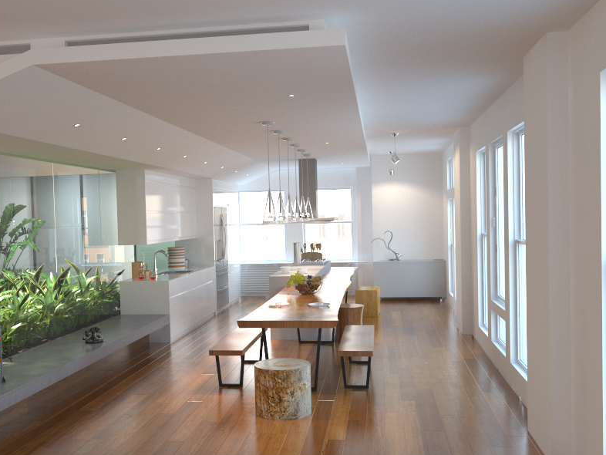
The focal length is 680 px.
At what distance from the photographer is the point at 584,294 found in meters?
4.03

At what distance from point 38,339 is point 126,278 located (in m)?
2.47

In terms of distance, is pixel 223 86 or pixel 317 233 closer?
pixel 223 86

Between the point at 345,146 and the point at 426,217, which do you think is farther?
the point at 426,217

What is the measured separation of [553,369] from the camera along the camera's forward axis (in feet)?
14.3

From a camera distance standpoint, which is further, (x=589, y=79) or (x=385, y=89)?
(x=385, y=89)

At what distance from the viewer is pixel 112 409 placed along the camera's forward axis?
576 cm

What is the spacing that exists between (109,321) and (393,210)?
642cm

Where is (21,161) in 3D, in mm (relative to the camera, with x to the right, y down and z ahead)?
(-2726, -638, 6523)

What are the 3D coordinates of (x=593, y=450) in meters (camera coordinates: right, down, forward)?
(1.64, 1.26, 3.91)

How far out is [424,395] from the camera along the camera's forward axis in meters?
6.06

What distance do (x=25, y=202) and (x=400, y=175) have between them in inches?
310

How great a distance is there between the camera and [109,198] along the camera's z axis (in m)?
8.66

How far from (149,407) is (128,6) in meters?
3.55

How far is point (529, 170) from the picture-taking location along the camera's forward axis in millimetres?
4871

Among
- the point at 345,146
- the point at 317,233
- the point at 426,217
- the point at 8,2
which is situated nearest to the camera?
the point at 8,2

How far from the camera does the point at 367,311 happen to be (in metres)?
10.7

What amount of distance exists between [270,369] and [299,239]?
27.6 ft

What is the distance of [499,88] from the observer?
6.22 metres

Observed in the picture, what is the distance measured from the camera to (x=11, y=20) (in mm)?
3654

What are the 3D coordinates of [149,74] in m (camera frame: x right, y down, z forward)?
(-0.96, -0.96, 4.28)

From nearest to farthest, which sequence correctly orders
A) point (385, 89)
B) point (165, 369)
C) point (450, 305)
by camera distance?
point (385, 89) < point (165, 369) < point (450, 305)

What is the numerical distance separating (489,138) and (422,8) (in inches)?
154
